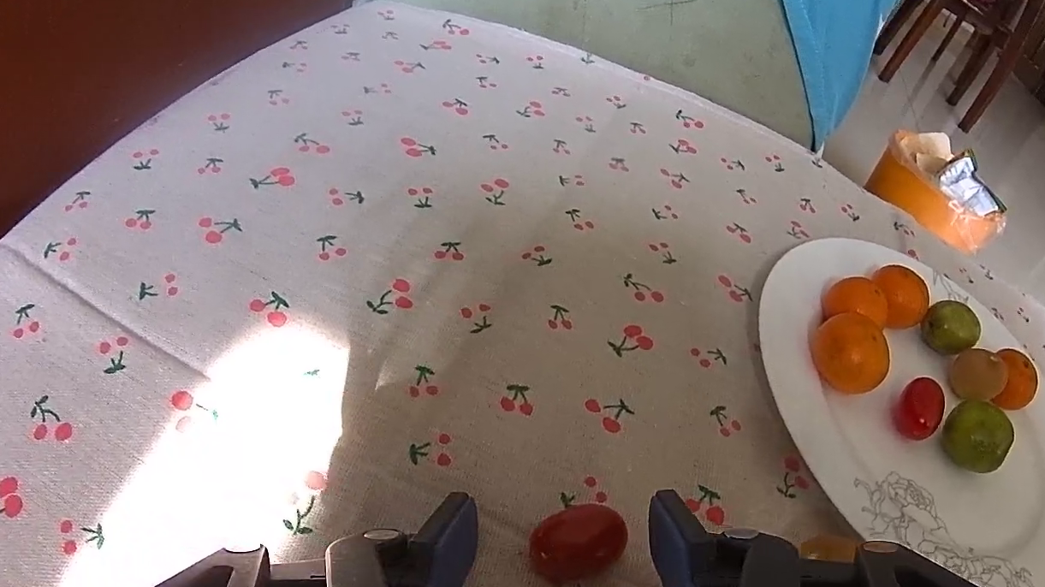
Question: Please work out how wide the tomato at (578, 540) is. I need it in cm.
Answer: 2.8 centimeters

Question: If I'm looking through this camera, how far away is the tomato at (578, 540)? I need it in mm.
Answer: 162 millimeters

